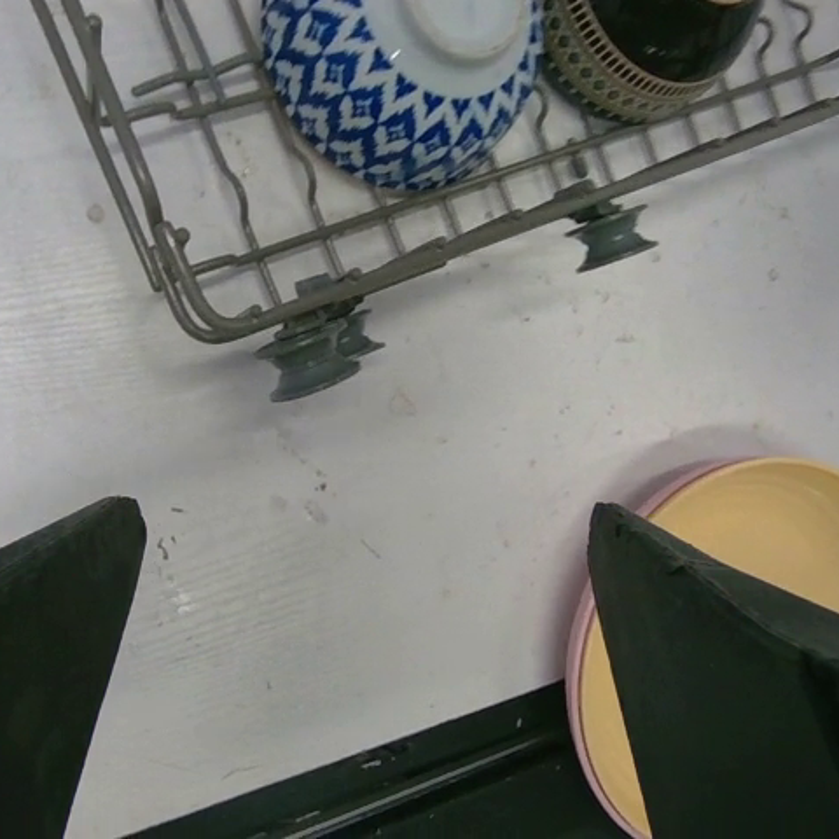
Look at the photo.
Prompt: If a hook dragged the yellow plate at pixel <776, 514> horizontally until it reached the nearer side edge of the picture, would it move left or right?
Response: right

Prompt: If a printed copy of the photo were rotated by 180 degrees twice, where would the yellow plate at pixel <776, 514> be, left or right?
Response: right

